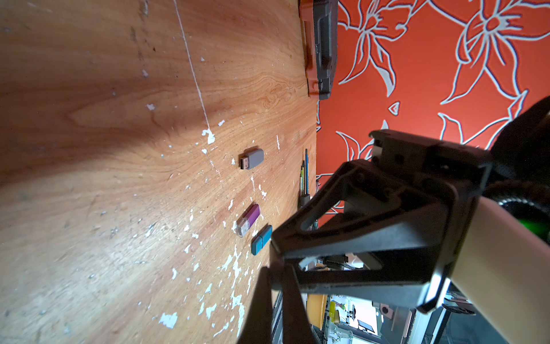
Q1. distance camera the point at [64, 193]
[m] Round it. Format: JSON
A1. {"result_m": 0.09}

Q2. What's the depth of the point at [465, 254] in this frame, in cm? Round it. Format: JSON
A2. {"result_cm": 11}

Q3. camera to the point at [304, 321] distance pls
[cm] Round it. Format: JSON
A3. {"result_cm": 6}

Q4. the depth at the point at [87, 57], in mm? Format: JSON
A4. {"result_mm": 89}

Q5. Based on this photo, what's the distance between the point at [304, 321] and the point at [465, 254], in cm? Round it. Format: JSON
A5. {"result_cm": 11}

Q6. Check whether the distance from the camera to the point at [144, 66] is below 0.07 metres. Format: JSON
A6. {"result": false}

